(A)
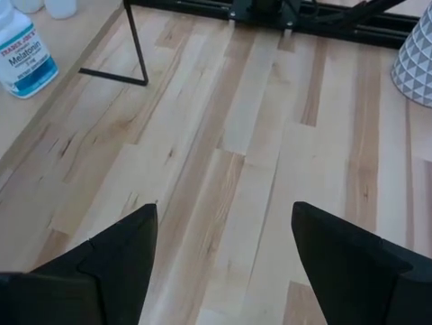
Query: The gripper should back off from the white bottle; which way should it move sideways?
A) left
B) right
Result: B) right
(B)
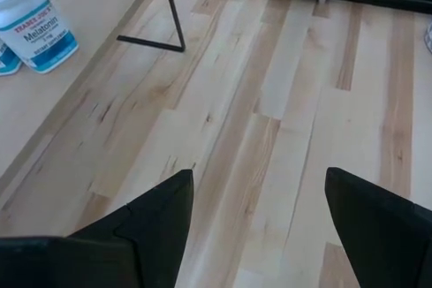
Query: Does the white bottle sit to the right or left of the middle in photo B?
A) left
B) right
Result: A) left
